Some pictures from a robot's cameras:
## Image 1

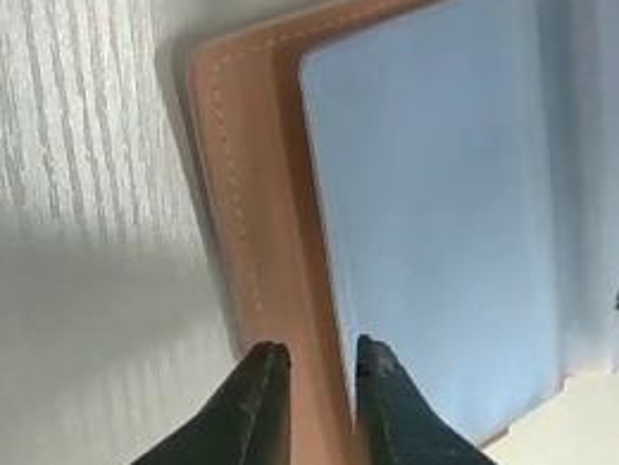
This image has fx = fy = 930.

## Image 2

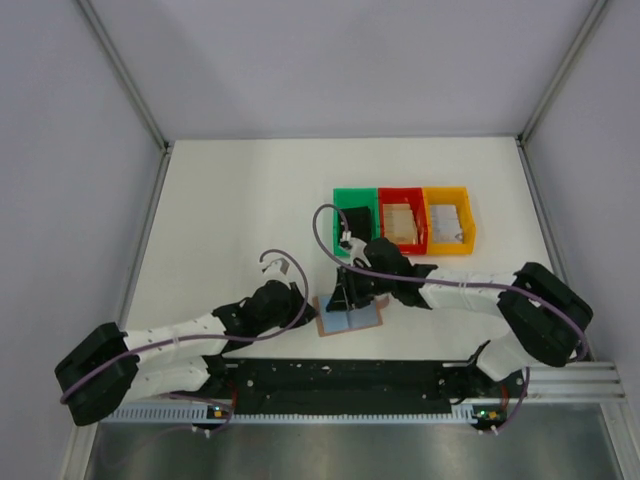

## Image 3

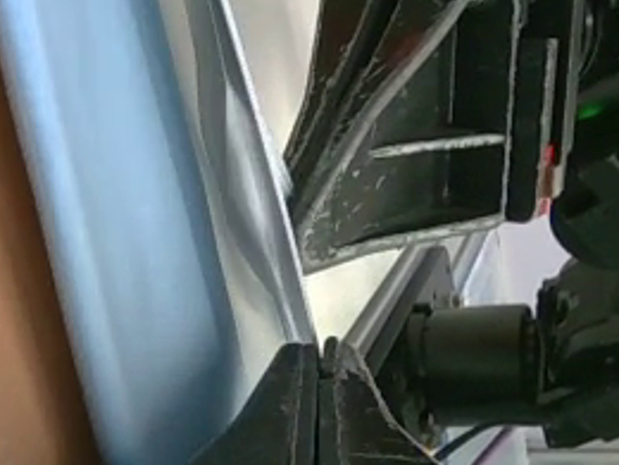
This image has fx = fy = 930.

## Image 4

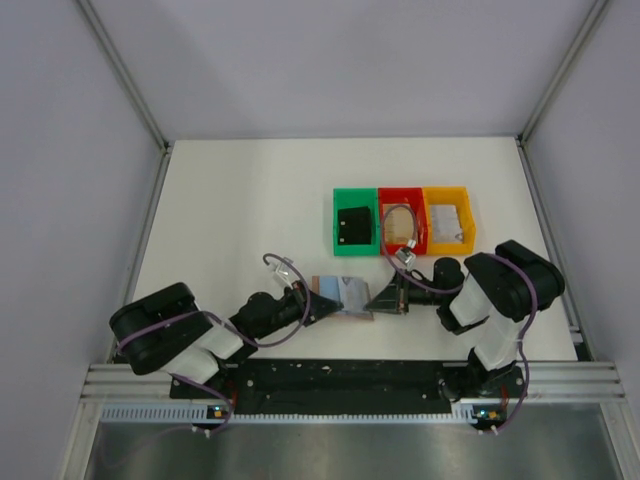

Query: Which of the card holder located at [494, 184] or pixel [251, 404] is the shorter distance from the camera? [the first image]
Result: pixel [251, 404]
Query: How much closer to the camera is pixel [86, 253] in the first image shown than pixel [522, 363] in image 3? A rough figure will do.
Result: 30 centimeters
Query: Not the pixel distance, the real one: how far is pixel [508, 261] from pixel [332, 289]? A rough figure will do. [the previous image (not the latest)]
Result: around 42 centimeters
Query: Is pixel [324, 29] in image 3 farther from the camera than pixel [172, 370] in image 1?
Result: yes
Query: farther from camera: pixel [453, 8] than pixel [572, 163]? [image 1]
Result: no
